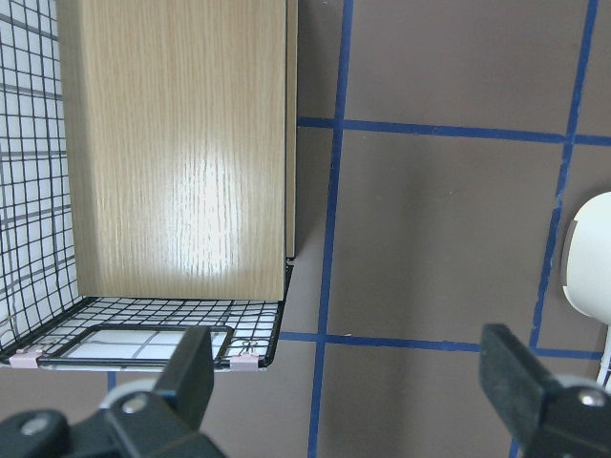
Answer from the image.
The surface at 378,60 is 0 mm above the work surface.
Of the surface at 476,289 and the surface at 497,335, the surface at 497,335 is higher.
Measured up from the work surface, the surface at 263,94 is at 75 mm.
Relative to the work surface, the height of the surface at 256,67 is 76 mm.
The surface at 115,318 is 89 mm above the work surface.
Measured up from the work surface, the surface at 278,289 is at 66 mm.
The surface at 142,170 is 79 mm above the work surface.
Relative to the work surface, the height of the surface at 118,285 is 74 mm.
